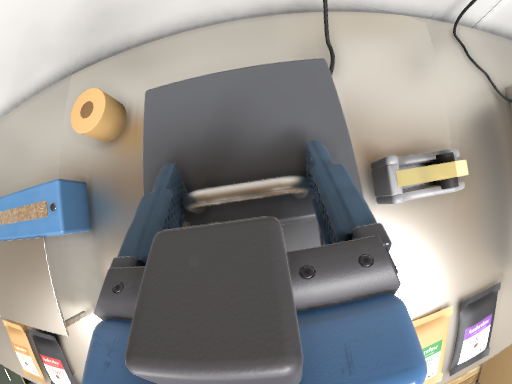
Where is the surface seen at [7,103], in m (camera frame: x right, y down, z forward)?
(-0.576, -0.205, 0.349)

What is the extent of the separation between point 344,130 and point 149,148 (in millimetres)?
148

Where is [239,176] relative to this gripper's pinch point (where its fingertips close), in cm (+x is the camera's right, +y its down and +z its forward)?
(-0.3, 0.3, 1.4)

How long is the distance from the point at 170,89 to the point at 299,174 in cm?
12.7

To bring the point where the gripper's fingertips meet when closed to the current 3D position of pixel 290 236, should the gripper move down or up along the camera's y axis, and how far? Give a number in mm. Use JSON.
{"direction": "down", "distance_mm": 48}

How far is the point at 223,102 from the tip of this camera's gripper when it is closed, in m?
0.063

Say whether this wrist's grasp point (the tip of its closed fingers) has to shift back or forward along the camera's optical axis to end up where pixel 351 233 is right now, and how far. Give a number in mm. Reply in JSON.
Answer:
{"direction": "back", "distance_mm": 69}

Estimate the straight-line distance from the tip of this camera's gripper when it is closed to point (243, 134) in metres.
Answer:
0.034

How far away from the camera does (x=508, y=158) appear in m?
0.297

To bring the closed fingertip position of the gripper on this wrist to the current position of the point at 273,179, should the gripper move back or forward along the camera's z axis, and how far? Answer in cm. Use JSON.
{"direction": "back", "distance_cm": 2.0}

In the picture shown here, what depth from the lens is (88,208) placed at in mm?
337

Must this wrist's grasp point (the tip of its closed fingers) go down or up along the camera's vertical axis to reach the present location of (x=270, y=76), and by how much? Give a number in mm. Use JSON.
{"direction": "up", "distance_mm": 78}

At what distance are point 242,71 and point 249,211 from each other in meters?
0.112

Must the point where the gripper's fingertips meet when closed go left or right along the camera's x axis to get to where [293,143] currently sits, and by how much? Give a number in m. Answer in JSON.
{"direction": "right", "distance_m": 0.034}

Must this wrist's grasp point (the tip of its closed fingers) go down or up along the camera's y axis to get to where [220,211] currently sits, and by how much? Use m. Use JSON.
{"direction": "down", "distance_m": 0.027}

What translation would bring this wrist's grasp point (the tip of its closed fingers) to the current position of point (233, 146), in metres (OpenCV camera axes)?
(-0.008, -0.019, 0.018)

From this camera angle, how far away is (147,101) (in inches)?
7.48

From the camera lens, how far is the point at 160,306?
0.135 feet

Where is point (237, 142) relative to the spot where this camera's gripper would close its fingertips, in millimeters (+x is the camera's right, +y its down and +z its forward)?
(-5, -22, 19)

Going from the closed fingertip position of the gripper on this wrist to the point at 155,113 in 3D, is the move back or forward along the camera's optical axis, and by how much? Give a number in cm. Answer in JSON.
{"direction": "forward", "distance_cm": 3.0}
